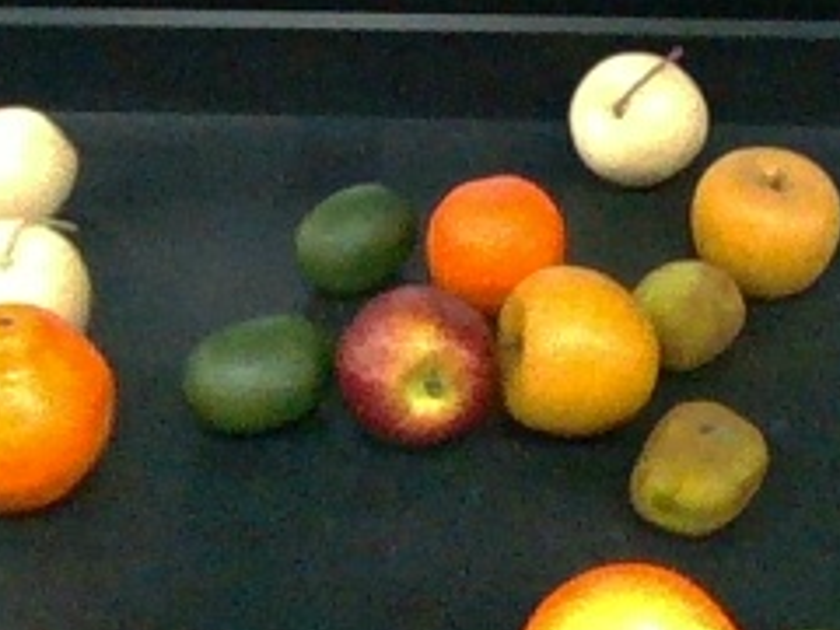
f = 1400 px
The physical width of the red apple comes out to 8.0 cm.
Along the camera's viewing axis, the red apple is 69.6 cm out.
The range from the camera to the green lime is 70.6 cm.
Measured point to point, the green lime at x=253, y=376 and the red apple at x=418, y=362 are 8.4 cm apart.
